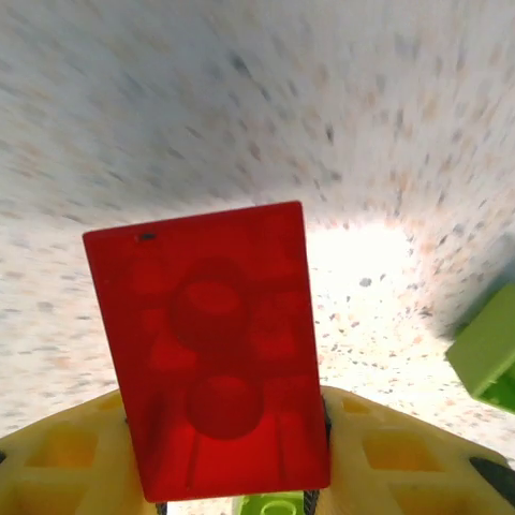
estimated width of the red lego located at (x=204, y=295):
3.0 centimetres
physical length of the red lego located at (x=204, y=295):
4.4 centimetres
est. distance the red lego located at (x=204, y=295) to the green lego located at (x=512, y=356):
10.0 centimetres
